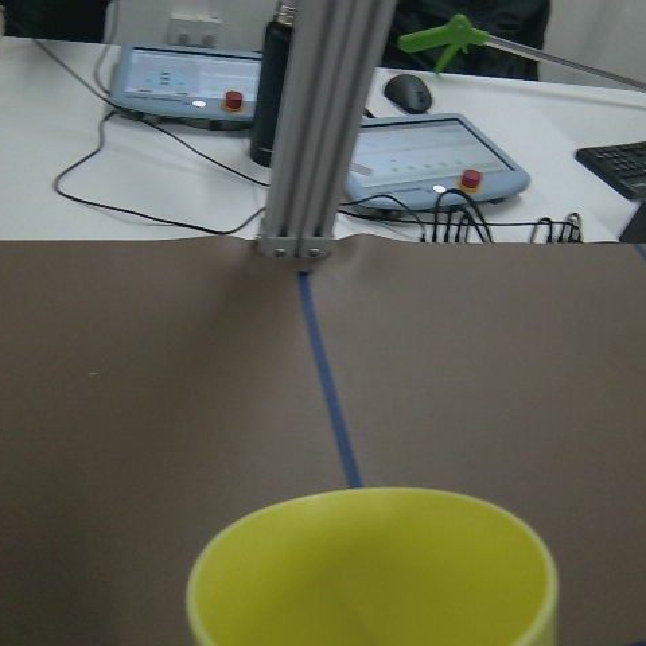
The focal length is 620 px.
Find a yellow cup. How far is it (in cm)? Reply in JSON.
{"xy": [396, 565], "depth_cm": 16.4}
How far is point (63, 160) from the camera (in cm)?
78.7
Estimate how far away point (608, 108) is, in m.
1.215
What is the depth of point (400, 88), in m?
1.053
